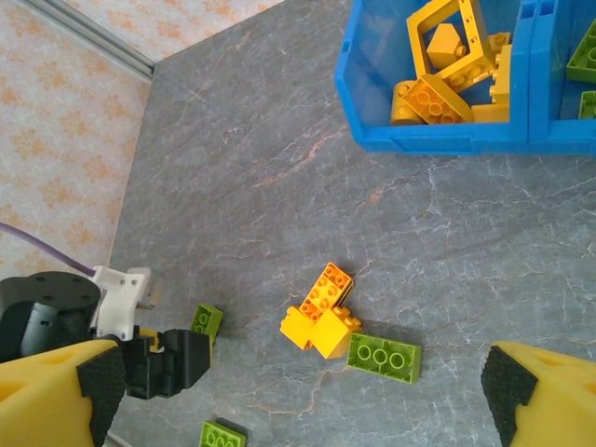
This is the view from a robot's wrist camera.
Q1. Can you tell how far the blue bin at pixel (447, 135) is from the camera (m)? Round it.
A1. ~0.31 m

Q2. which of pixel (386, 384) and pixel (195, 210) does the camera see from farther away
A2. Pixel (195, 210)

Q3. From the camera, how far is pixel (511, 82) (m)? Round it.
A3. ~0.25 m

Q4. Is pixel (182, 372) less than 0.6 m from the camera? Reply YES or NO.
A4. YES

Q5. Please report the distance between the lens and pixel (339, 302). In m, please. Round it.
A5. ~0.38 m

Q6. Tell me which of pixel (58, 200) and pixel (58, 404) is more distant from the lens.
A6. Pixel (58, 200)

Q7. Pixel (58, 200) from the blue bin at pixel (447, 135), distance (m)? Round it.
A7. ~0.71 m

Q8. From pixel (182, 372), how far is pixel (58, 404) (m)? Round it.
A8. ~0.34 m

